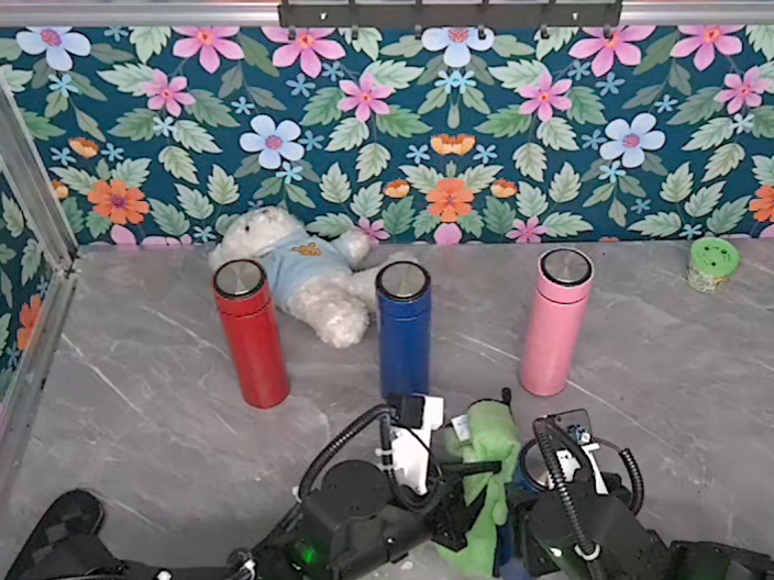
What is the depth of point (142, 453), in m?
1.00
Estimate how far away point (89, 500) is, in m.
0.95
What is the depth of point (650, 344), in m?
1.12
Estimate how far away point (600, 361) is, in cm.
109.3
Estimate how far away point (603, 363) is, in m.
1.10
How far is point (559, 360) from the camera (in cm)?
101.8
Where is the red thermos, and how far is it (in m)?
(246, 300), 0.890 m
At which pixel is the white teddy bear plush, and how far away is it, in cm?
(318, 280), 107.8 cm
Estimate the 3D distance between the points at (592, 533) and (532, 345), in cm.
45.1
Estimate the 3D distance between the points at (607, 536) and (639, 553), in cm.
3.6
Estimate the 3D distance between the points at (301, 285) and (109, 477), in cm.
34.1
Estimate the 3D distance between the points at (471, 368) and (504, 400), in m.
0.20
